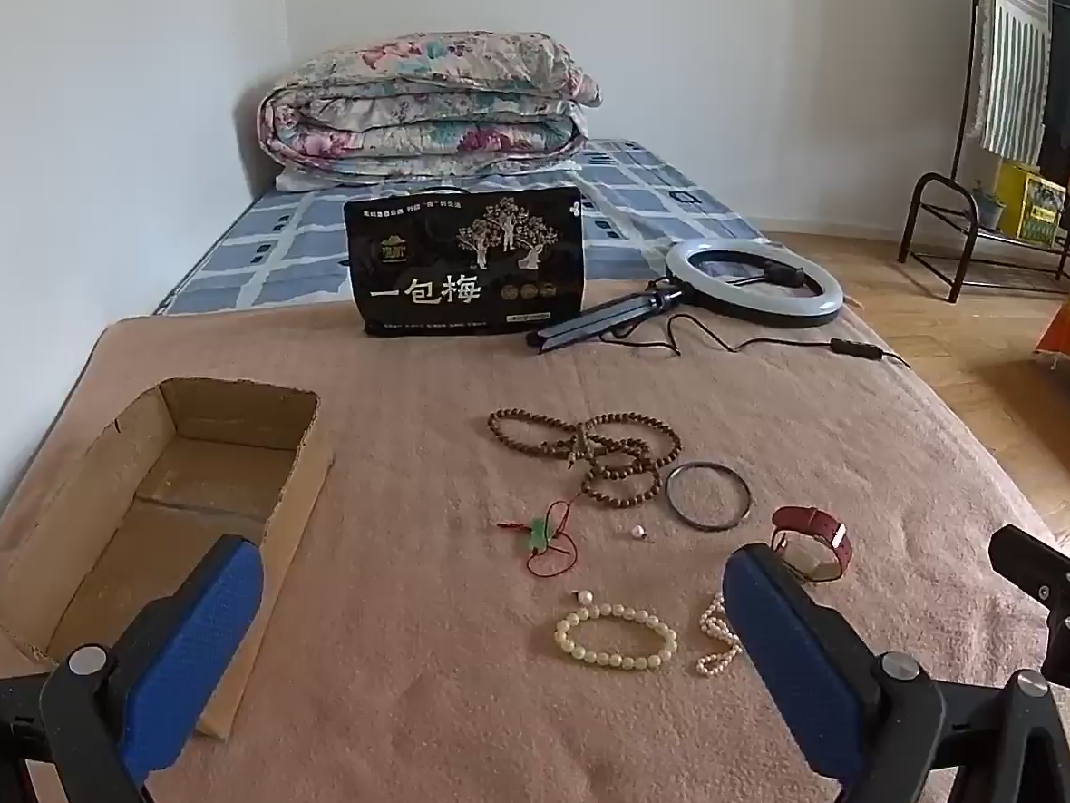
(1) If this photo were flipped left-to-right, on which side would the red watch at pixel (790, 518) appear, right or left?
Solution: Left.
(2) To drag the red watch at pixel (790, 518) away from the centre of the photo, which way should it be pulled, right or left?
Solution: Right.
